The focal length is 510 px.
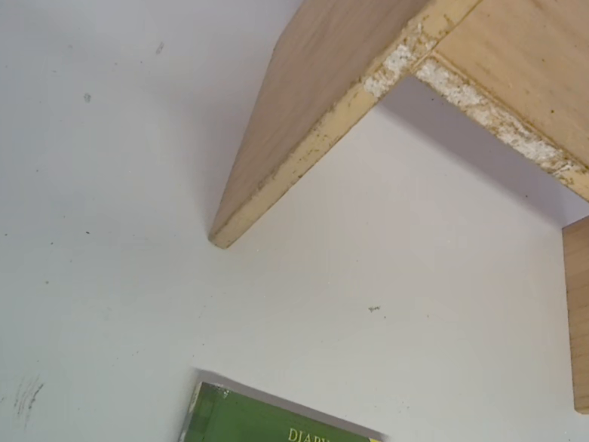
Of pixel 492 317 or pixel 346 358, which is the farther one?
pixel 492 317

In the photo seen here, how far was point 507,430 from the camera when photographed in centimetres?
42.7

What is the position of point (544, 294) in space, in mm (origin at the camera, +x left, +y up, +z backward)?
(-271, -75, -519)

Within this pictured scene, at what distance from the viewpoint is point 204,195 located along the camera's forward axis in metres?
0.374

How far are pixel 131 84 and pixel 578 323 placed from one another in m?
0.481

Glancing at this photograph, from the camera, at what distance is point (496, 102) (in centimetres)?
20.4

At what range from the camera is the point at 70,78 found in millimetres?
360

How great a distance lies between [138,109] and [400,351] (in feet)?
0.861

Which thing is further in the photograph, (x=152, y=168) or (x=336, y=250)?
(x=336, y=250)

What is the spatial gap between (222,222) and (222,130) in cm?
9.1

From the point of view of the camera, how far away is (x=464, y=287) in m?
0.465

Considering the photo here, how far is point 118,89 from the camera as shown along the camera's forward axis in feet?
1.226

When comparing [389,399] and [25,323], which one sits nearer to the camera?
[25,323]

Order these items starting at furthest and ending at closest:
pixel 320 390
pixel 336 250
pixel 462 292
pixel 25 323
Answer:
pixel 462 292, pixel 336 250, pixel 320 390, pixel 25 323

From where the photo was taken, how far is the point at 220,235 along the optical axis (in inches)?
13.74

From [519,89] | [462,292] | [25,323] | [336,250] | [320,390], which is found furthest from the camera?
[462,292]

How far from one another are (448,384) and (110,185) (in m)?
0.296

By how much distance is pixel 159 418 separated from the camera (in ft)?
1.013

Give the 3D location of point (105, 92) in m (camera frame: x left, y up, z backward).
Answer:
(0.128, 0.083, -0.368)

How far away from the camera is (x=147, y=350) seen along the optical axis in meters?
0.319

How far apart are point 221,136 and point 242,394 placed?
6.99 inches

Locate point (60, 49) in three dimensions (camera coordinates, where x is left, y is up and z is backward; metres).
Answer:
(0.156, 0.110, -0.364)

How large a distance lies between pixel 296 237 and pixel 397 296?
101 mm
